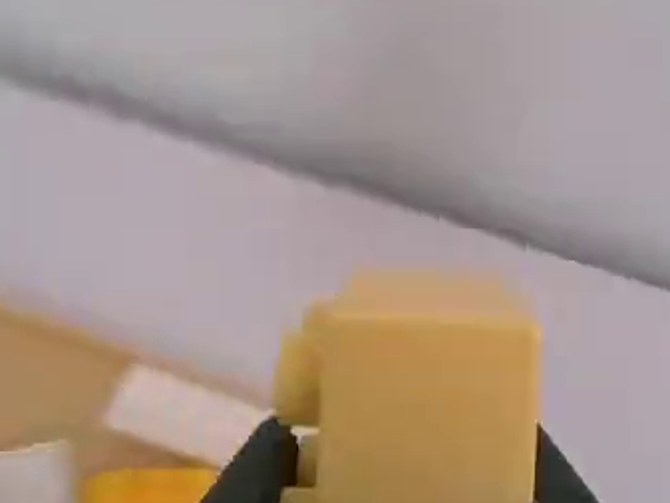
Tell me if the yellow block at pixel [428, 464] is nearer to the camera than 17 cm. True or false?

true

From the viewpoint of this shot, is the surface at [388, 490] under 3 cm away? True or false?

false

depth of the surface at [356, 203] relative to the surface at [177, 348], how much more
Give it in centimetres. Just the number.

7.5

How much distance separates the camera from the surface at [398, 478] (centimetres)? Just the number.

6.8

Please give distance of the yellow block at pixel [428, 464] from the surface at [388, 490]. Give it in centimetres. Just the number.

0.4

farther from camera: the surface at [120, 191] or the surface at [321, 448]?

surface at [120, 191]

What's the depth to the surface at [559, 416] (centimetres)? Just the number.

40.0

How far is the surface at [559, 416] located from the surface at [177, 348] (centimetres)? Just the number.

19.5

